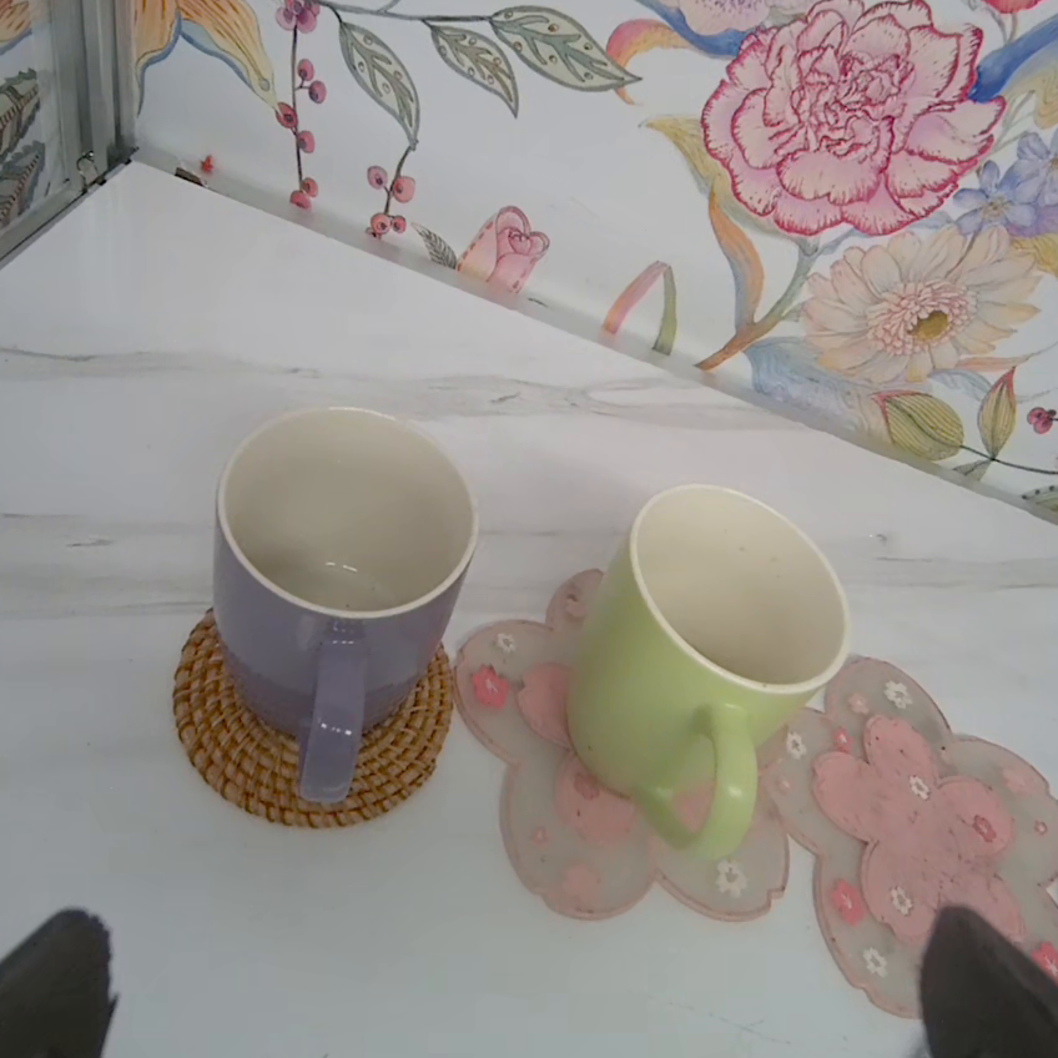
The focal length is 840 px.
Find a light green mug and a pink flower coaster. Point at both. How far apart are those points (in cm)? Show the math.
Light green mug: at (698, 594), depth ≈ 34.4 cm
Pink flower coaster: at (931, 824), depth ≈ 37.7 cm
Offset across the image ≈ 15.1 cm
Depth offset = 37.7 - 34.4 = 3.3 cm
Distance = √(offset across the image² + depth offset²) = √(15.1² + 3.3²) = 15.5 cm
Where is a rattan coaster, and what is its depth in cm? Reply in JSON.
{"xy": [241, 750], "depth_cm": 30.6}
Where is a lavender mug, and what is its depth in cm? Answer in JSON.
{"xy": [348, 512], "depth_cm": 33.6}
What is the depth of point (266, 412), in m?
0.425
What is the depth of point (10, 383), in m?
0.391
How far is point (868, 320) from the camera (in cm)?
55.8
